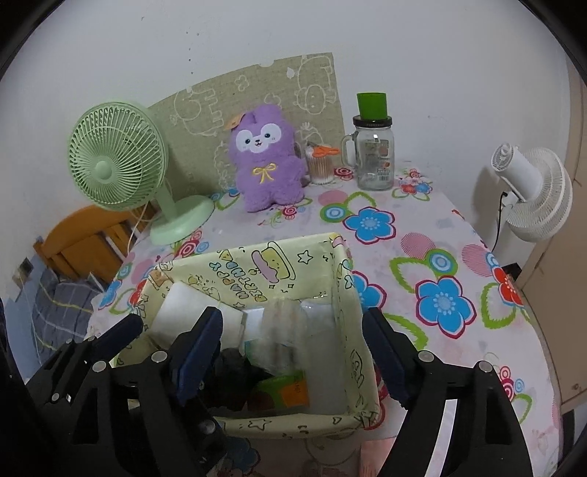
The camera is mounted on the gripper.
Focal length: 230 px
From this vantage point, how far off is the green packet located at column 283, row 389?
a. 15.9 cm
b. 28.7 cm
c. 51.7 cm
a
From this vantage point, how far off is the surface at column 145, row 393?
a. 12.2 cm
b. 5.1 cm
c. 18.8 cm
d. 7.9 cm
b
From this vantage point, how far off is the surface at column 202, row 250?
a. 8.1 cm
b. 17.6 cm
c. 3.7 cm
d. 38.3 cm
d
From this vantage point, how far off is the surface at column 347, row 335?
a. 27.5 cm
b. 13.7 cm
b
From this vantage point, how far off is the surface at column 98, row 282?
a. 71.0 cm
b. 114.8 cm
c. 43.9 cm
a
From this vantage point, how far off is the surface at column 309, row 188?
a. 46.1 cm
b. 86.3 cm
a
